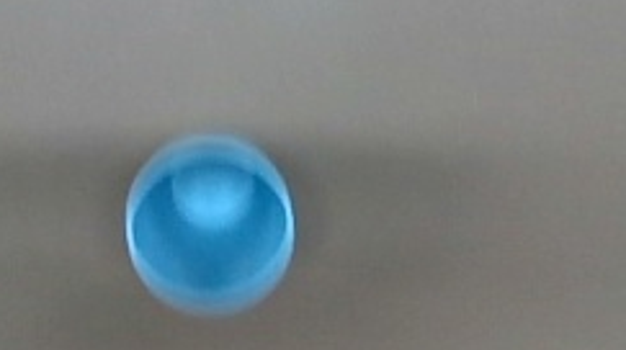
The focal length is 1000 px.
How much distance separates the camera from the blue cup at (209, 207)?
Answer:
Roughly 54.7 cm from the viewpoint.
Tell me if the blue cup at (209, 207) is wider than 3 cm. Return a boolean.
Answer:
True
